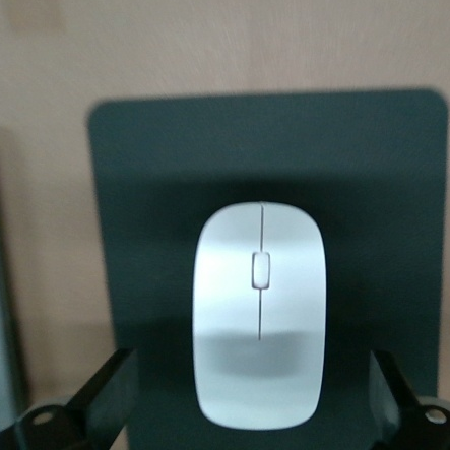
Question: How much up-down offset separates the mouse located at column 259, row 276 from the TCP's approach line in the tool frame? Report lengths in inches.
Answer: up by 1.3 inches

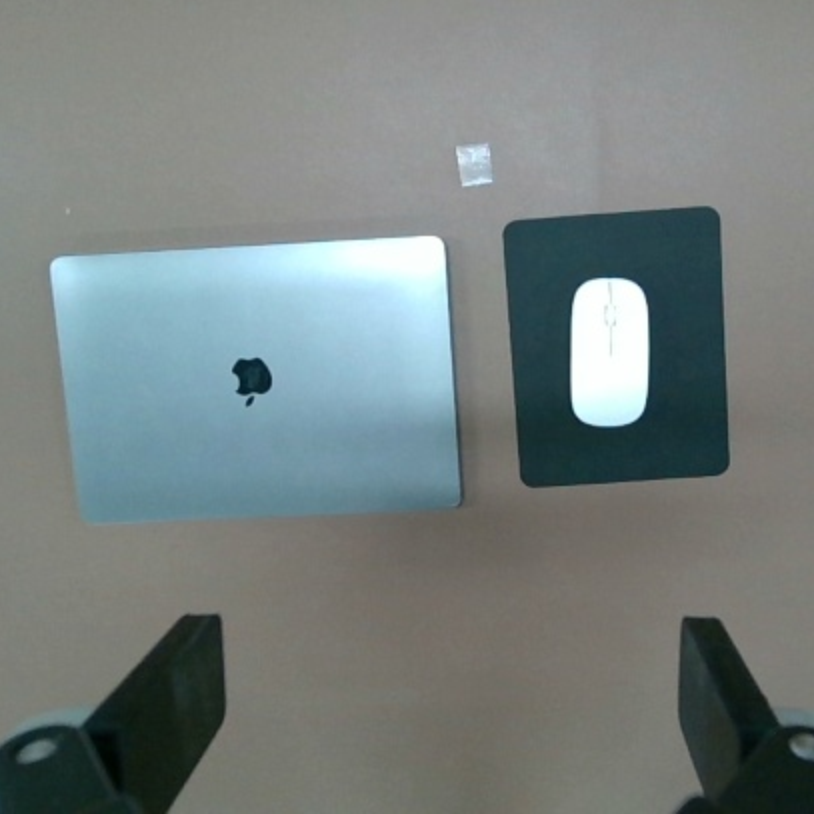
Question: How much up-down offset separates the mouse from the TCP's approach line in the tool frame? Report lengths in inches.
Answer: up by 2.1 inches

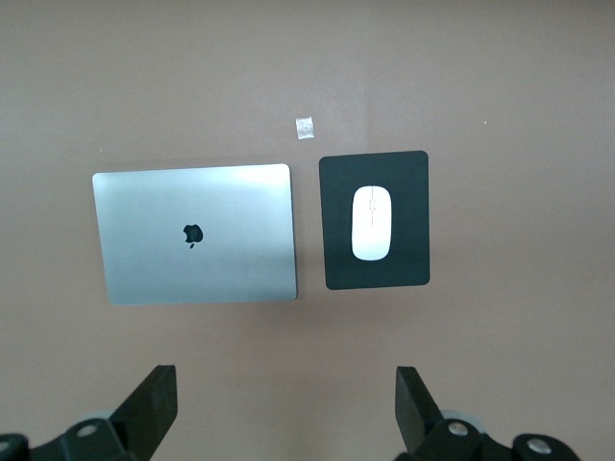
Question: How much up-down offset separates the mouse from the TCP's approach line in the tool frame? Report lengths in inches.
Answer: up by 3.2 inches

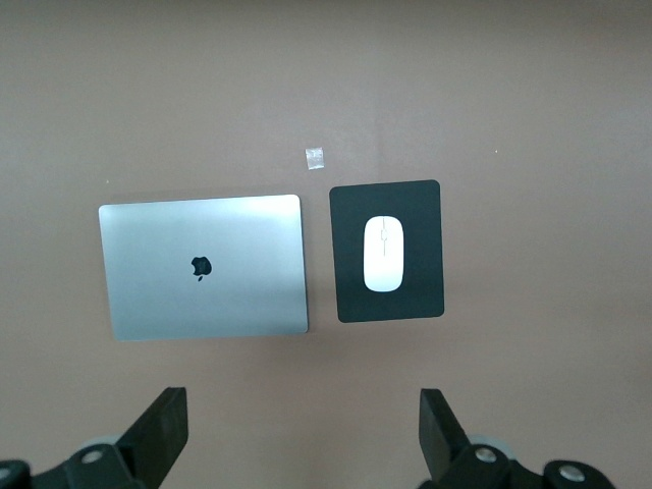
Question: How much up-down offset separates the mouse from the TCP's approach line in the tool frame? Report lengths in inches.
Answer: up by 2.1 inches

